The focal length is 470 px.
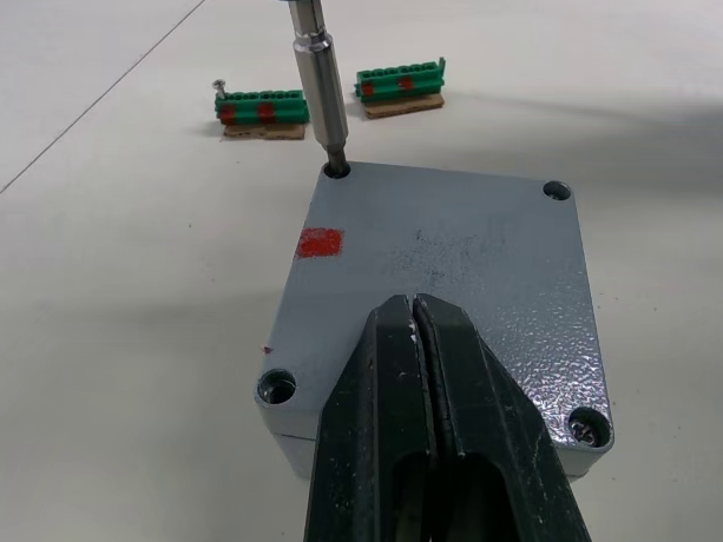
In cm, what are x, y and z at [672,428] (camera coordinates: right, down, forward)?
(8.8, 4.4, 13.1)

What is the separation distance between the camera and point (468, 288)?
10.7 cm

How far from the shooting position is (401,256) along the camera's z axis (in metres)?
0.112

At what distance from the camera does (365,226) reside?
11.7 cm

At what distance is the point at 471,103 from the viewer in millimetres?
244

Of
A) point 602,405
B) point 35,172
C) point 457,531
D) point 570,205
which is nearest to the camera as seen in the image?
point 457,531

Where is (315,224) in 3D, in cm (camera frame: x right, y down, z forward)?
(-1.1, -1.2, 11.7)

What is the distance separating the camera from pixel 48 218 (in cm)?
19.5

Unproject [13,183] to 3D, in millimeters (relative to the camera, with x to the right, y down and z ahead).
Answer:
(-155, -39, 208)

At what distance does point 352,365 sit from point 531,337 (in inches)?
1.70

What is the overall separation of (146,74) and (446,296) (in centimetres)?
24.0

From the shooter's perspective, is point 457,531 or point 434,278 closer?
point 457,531

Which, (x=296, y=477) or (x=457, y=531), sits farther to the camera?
(x=296, y=477)

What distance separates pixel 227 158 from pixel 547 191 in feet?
0.493

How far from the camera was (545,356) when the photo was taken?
96 mm

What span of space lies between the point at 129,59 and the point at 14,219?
5.15 inches

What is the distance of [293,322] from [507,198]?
0.214 feet

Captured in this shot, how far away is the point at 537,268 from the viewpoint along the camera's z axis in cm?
11.1

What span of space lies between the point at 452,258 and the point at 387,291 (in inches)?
0.73

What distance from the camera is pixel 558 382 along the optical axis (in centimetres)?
9.2

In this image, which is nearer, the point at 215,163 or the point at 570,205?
the point at 570,205

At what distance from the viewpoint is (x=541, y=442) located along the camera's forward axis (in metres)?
0.061

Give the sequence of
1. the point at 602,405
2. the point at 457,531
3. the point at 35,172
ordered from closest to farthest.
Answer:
the point at 457,531 < the point at 602,405 < the point at 35,172
